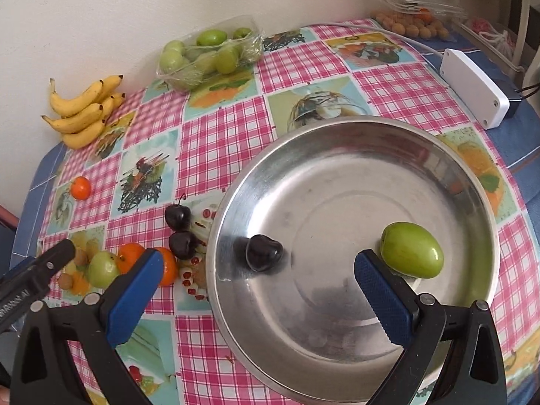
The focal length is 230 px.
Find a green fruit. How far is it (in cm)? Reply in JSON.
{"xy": [214, 36], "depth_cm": 32.4}
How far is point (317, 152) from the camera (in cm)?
20.6
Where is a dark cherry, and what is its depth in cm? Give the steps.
Position in the image: (264, 252)
Edges: (246, 246), (278, 262)
Span in pixels = √((278 − 246)² + (262 − 246)²) = 36 px
True span ≈ 2.7 cm
Depth = focal length × true span / span in pixels = 230 × 2.7 / 36 = 17.2 cm
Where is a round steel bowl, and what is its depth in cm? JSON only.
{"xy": [324, 189], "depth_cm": 20.0}
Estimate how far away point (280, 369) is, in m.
0.118
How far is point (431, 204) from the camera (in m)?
0.158
